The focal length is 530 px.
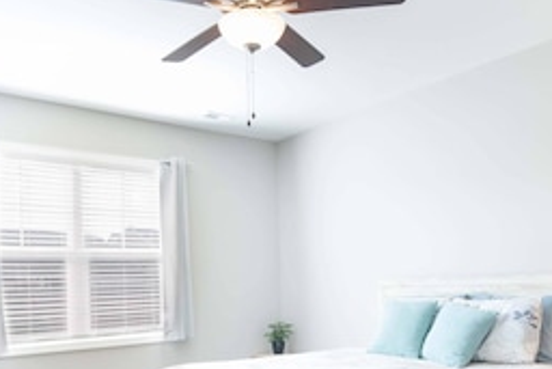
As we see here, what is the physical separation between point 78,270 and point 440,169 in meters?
2.80

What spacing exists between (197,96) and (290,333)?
88.0 inches

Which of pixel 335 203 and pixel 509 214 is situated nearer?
pixel 509 214

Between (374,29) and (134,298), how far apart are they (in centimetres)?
271

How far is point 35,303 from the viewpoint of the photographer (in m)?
3.79

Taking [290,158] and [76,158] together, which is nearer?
[76,158]

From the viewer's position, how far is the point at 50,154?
4.02m

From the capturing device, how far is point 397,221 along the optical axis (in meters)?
4.11

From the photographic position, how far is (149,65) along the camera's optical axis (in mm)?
3471

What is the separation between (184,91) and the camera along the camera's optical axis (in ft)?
12.9

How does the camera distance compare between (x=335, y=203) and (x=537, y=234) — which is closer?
(x=537, y=234)

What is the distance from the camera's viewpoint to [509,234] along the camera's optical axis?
134 inches

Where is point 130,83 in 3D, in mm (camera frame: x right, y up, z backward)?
(-970, 632, -3738)

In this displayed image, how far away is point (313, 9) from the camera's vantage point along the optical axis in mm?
2144

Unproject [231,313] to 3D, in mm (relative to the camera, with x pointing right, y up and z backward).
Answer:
(-401, -1211, -4731)

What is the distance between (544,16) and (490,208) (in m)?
1.16

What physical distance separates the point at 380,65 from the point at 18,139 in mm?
2554

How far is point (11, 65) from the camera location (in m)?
3.44

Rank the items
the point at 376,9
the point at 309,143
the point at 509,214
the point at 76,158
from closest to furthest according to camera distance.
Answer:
1. the point at 376,9
2. the point at 509,214
3. the point at 76,158
4. the point at 309,143

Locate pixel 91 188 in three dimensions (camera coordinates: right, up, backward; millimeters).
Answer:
(-1428, -73, -4199)

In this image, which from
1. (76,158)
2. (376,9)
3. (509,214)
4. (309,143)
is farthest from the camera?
(309,143)

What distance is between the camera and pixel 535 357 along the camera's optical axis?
2.79 metres

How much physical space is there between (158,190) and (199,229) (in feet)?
1.64
